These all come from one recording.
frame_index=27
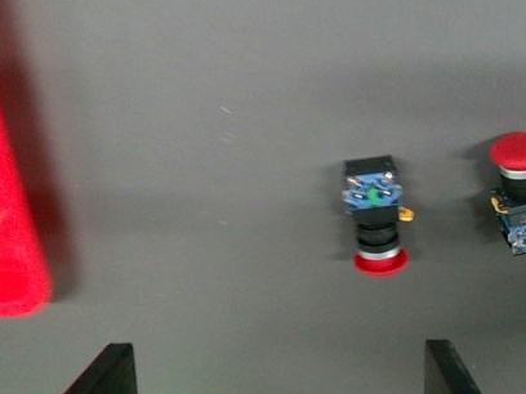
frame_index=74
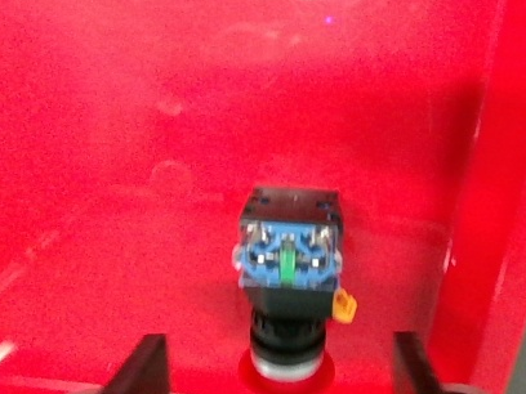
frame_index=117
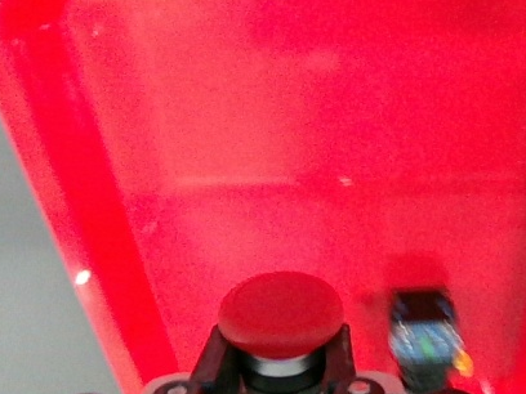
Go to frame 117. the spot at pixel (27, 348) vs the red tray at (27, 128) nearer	red tray at (27, 128)
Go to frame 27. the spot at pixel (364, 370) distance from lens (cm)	42.2
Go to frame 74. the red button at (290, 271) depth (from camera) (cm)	16.8
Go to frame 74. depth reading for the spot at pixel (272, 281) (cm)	17.1
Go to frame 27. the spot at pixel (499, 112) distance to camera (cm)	30.6
